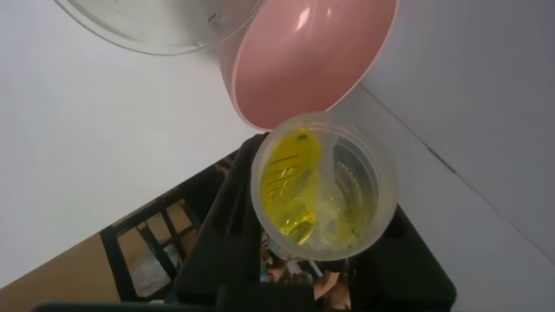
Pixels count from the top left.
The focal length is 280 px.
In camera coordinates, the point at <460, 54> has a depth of 26 cm.
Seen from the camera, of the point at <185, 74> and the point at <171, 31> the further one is the point at <185, 74>.
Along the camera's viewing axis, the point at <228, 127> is 34 cm out.
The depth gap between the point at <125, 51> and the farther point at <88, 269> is 145 cm.
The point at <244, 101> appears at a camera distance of 23 cm.
